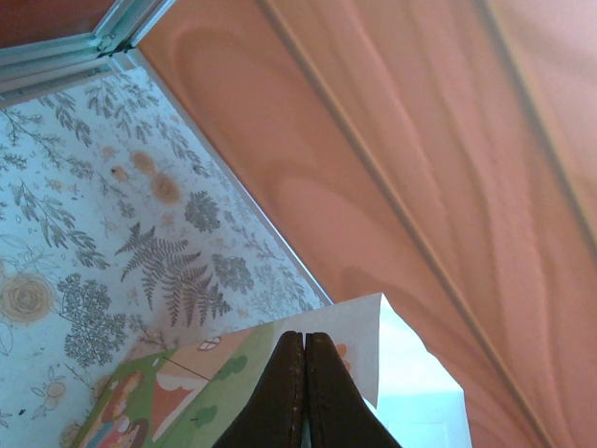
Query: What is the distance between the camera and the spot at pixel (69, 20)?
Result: 440 mm.
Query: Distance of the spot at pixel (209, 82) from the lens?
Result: 537 mm.
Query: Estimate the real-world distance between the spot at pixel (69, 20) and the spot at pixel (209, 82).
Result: 180 mm.
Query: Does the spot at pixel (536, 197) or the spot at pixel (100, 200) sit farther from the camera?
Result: The spot at pixel (536, 197).
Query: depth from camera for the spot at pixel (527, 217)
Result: 506 mm.
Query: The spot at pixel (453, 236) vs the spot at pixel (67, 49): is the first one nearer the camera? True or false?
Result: False.
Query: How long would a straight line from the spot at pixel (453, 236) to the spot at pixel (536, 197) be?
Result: 119 mm.
